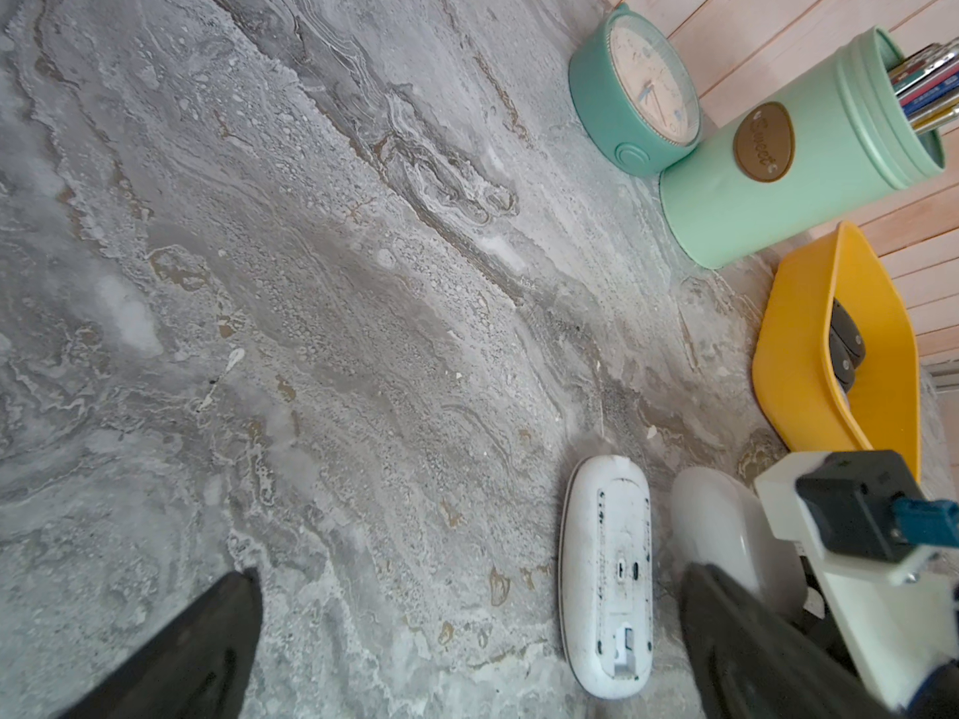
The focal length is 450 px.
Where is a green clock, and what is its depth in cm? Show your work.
Location: (633, 94)
Opposite edges: (593, 31), (675, 161)
Size in pixels = sqrt((675 - 593)^2 + (161 - 31)^2) = 154 px
Physical size ≈ 11.2 cm
Distance from the camera = focal length * physical size / size in pixels = 450 * 11.2 / 154 = 32.7 cm
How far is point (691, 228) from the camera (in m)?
0.38
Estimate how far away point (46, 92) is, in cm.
17.5
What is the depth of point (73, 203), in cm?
17.0
